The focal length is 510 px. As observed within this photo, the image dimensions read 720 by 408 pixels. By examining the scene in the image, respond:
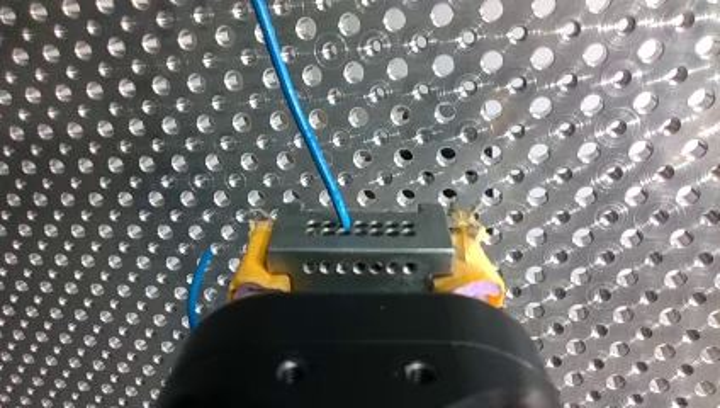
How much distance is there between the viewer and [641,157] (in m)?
0.235

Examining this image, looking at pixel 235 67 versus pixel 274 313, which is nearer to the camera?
pixel 274 313

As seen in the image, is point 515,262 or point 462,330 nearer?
point 462,330

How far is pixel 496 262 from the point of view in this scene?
0.269m

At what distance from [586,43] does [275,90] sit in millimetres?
147

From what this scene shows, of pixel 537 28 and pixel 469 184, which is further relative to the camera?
pixel 469 184

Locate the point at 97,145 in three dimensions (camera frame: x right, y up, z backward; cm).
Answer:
(-15.6, 4.3, -30.3)

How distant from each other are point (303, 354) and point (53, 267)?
0.331 meters

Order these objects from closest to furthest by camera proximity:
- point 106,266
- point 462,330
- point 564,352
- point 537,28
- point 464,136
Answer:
point 462,330, point 537,28, point 464,136, point 564,352, point 106,266

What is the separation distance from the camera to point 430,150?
25.5cm

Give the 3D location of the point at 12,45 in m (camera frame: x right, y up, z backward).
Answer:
(-0.196, 0.097, -0.286)

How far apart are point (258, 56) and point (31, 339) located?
0.923 feet

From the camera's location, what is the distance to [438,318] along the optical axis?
0.085 meters

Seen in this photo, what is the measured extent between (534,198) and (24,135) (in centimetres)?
29.6

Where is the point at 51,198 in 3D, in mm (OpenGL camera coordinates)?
(-194, 13, -321)

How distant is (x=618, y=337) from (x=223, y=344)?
0.249 meters

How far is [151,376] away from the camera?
0.361 meters

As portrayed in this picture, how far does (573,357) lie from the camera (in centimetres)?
28.0

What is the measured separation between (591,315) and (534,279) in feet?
0.116

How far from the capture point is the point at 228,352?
0.260 ft

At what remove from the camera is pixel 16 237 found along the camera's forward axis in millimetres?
341

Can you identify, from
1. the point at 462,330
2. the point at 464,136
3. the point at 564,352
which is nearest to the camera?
the point at 462,330

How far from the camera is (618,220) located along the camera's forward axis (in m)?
0.247
